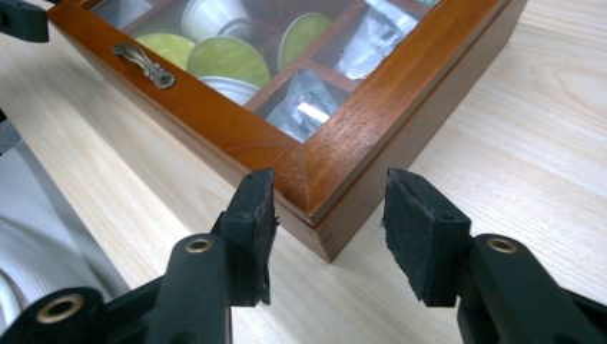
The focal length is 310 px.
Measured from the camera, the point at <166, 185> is 20.4 centimeters away.
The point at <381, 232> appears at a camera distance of 16.2 centimeters.
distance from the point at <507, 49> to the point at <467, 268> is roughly 20.1 centimeters
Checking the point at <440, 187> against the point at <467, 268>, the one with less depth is the point at <467, 268>.
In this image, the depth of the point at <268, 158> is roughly 12.3 centimeters.
